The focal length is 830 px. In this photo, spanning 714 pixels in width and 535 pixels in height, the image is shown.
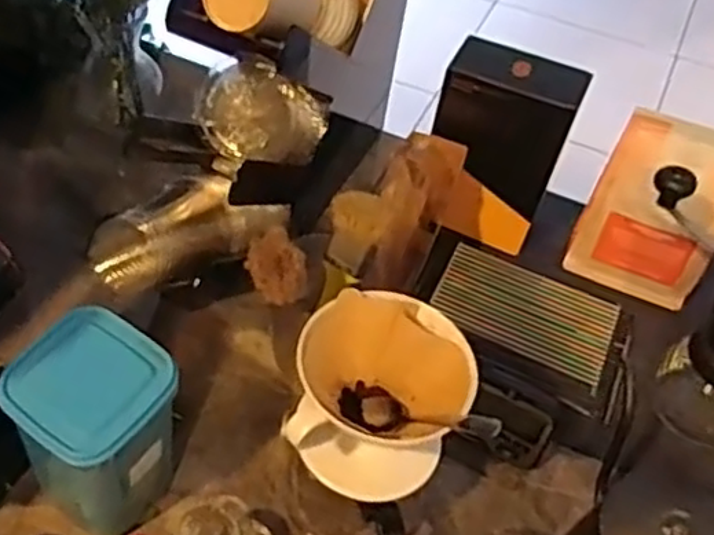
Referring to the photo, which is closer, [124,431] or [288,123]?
[124,431]

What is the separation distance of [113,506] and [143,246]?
196mm

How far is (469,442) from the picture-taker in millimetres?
723

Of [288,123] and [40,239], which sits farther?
[40,239]

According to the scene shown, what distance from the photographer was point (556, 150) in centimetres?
76.0

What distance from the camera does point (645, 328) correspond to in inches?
33.16

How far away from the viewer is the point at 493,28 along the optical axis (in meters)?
2.564

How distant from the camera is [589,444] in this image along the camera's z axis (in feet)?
2.442

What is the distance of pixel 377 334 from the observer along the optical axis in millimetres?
569

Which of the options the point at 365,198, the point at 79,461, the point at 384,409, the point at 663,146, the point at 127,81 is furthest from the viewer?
the point at 127,81

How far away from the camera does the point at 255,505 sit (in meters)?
0.654

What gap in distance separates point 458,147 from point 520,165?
5.9 centimetres

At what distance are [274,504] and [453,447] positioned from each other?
0.531 ft

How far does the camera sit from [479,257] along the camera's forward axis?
0.781 meters

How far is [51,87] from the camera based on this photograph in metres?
0.902

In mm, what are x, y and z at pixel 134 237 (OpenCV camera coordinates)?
(-165, -22, 594)

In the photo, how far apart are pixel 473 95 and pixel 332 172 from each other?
22.3cm

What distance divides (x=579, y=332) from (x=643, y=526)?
0.238 m

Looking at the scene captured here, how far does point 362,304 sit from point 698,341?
305 mm

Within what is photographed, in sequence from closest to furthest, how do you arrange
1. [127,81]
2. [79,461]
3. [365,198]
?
[79,461]
[365,198]
[127,81]

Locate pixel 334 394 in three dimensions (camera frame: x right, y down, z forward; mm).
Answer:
(-16, 88, 582)

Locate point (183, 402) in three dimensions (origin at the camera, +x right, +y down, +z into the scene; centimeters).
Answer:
(-14.8, 11.5, 69.8)

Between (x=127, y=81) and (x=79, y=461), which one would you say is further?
(x=127, y=81)
